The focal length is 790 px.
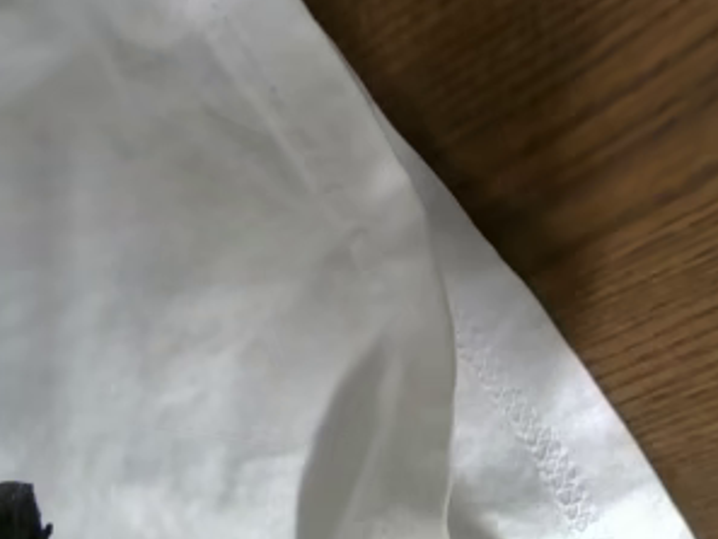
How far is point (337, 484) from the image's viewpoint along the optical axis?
0.165 m

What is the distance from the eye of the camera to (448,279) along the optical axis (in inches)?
5.58

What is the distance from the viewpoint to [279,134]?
139 mm

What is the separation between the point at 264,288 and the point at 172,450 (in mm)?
49

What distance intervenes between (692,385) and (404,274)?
0.055 meters

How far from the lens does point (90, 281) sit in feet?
0.553

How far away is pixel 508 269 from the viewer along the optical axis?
0.457 ft

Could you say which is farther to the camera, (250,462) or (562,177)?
(250,462)

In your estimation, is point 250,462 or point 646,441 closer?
point 646,441

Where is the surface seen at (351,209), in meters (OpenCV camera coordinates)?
(-0.001, -0.011, 0.140)

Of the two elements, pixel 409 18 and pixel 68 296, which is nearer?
pixel 409 18

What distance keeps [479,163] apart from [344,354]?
0.046 metres

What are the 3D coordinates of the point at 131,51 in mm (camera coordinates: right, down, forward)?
(-41, -39, 143)

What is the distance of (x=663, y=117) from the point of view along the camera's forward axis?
120 mm

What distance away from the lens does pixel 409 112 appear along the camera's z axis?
0.447 ft

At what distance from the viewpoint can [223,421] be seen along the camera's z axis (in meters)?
0.171

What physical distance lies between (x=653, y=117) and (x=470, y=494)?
0.267 ft
